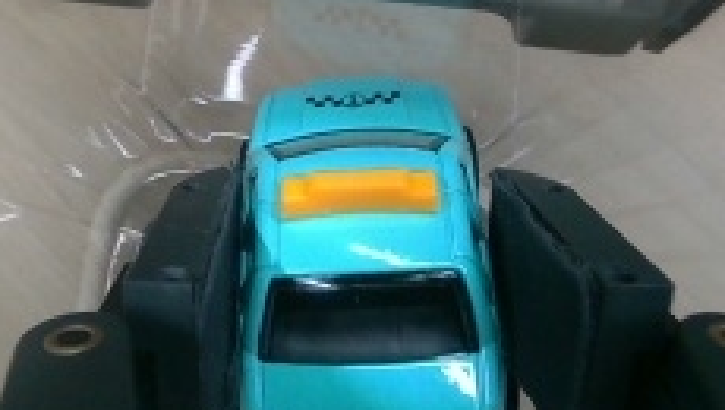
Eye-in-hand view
Can you tell how far the small teal toy taxi at <364, 272> is from the camera (millimeters)? Return JSON. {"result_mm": 87}
Let me know the depth of the spot at pixel <556, 118>. Use millimeters. Return JSON. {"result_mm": 212}
Measured from the camera, is the spot at pixel <666, 115> farther than the spot at pixel <464, 376>? Return JSON. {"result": true}
Tell me how far into the scene the spot at pixel <502, 7> sits, measured from the camera. Use millimeters. Return JSON. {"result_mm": 101}
Determine whether the spot at pixel <650, 14> or the spot at pixel <209, 137> is closer to the camera. Return JSON. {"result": "spot at pixel <650, 14>"}
Let me know the depth of the spot at pixel <647, 96>. Use millimeters. Return JSON. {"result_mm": 215}
So how far is the small teal toy taxi at <364, 272> from the spot at pixel <647, 96> (millimeters)? Return JSON. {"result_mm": 159}
